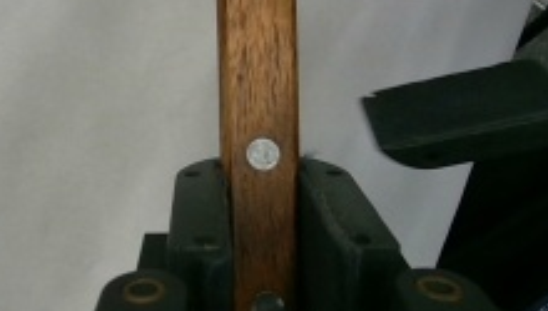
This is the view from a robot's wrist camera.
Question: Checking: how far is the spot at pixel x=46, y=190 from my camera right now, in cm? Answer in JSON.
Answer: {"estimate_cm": 15.6}

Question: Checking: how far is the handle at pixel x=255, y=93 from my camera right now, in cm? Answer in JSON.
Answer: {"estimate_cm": 8.7}

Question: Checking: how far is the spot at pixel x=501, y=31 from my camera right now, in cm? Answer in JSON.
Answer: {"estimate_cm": 24.0}

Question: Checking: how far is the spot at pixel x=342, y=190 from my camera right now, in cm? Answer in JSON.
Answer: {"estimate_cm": 8.7}

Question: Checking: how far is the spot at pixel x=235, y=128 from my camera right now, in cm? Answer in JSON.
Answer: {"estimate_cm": 8.6}

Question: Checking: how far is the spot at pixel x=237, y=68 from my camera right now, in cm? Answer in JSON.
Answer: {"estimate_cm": 8.7}

